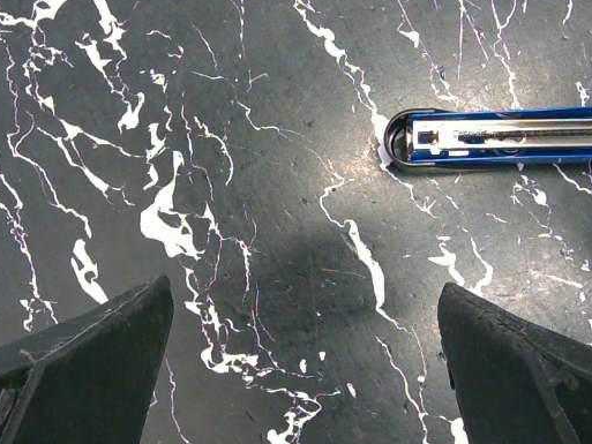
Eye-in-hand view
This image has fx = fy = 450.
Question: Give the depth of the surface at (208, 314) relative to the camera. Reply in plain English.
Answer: Maybe 9.7 inches.

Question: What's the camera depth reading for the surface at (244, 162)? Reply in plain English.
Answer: 9.5 inches or so.

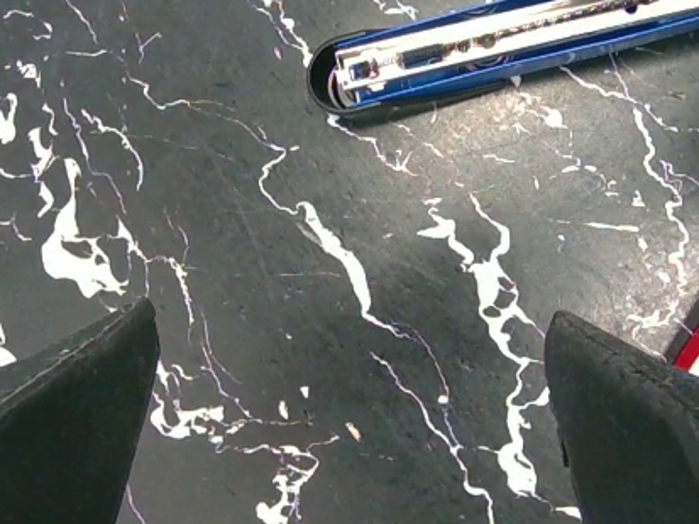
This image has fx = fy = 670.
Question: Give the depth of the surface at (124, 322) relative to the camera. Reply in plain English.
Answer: Maybe 5.1 inches.

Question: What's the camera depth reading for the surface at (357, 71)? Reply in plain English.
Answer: 8.7 inches or so.

